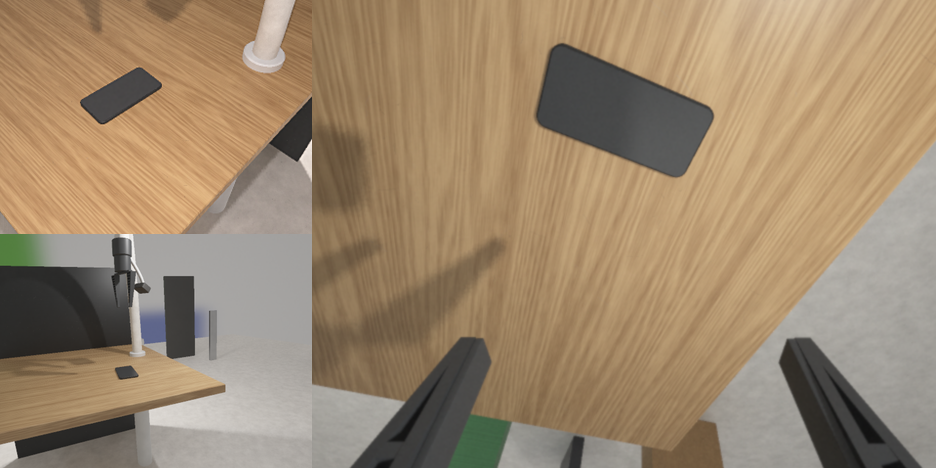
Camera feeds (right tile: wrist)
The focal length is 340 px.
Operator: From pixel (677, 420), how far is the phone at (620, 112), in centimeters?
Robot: 57.5 centimeters
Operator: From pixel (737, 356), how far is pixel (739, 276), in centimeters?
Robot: 16.6 centimeters
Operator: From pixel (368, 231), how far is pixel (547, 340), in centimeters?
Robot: 27.4 centimeters
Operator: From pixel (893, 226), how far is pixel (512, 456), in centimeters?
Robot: 259.2 centimeters
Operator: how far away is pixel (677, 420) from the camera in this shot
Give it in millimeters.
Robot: 633 millimeters
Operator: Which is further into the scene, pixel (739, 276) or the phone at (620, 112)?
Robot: pixel (739, 276)
